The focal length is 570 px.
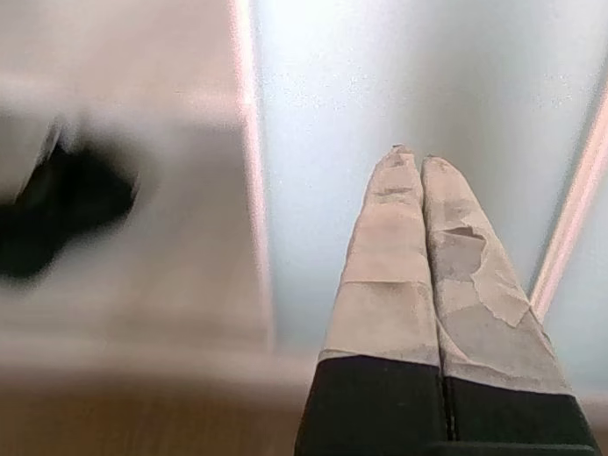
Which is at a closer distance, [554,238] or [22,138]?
[554,238]

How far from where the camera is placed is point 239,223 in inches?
49.87

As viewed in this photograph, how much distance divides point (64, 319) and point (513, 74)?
0.883m

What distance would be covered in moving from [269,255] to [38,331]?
1.630 feet

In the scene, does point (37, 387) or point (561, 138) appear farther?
point (37, 387)

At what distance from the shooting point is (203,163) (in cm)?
142.4

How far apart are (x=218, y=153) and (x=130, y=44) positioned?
0.534 meters

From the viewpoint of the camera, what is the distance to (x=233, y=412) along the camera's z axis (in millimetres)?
1011

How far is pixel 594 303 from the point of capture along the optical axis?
762 mm

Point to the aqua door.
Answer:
(414, 15)

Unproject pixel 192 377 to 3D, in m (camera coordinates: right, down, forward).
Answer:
(-0.184, 0.252, 0.994)

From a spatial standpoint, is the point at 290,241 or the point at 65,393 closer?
the point at 290,241

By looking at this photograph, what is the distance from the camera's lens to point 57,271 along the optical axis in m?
1.167

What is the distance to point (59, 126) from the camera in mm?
1383

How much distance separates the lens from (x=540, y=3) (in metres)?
0.548

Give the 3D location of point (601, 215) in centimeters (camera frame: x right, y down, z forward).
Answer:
(36.9, -1.5, 66.4)

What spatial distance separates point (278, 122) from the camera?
697 mm

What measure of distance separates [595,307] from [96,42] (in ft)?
2.733
